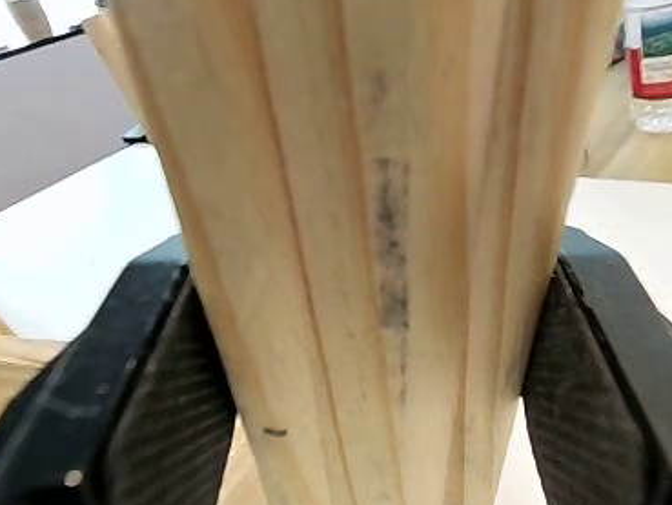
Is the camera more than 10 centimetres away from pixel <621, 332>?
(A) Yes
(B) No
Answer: (B)
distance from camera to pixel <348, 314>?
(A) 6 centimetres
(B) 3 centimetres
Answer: (A)
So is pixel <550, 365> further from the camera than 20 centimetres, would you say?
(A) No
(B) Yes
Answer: (A)
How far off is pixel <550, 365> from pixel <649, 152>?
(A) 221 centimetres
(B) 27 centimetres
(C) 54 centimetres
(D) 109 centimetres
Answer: (C)
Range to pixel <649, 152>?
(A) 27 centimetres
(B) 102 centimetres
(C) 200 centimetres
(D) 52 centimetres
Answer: (D)
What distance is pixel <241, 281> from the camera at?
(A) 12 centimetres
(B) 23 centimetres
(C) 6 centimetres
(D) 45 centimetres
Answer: (C)
